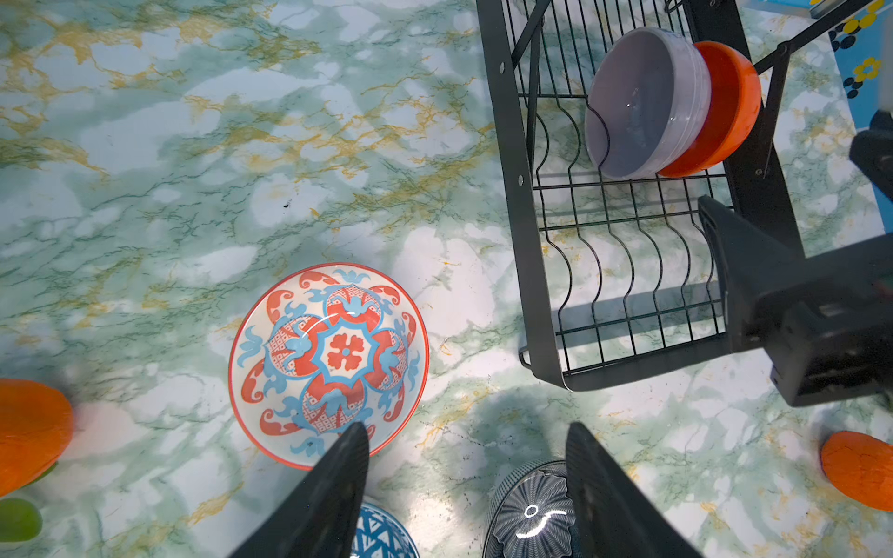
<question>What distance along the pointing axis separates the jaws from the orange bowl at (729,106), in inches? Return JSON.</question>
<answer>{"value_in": 9.0}</answer>
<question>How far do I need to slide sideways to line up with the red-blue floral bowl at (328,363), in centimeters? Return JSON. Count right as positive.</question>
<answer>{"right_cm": -10.5}</answer>
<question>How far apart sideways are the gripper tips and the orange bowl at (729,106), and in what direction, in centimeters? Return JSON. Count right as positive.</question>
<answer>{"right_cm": 22.7}</answer>
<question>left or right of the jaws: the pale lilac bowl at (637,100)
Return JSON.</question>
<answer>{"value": "right"}</answer>
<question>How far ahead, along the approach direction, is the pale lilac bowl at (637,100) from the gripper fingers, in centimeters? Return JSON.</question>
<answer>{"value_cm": 27.1}</answer>
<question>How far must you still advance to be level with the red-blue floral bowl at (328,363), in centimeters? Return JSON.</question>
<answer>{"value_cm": 12.6}</answer>
